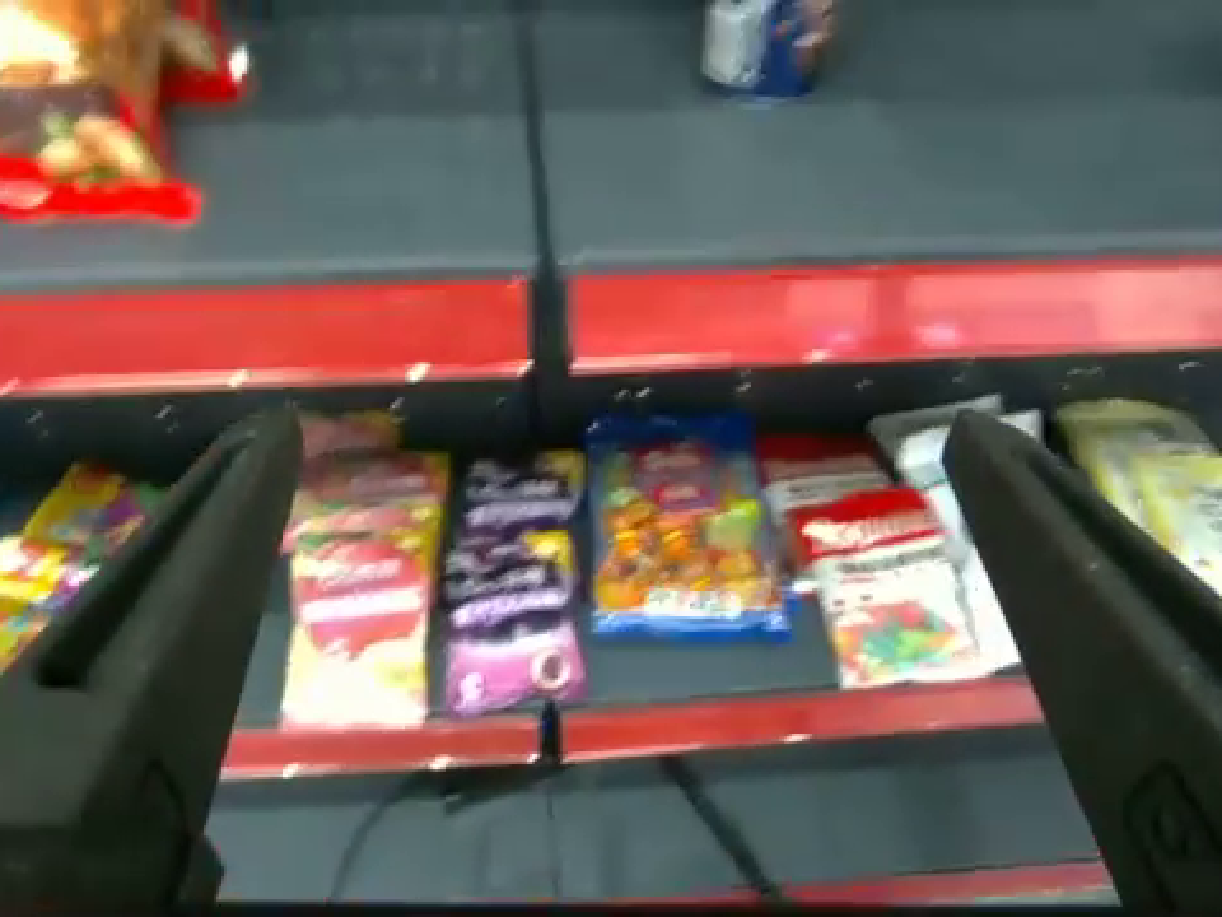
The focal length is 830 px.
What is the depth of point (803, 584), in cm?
70.5
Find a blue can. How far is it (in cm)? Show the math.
Position in the image: (767, 36)
Edges: (703, 49), (823, 49)
Size in pixels = 823 - 703 = 120 px
Real size ≈ 6.2 cm
Distance from the camera = focal length * real size / size in pixels = 830 * 6.2 / 120 = 42.9 cm
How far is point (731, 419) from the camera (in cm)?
80.4
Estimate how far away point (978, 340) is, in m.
0.363
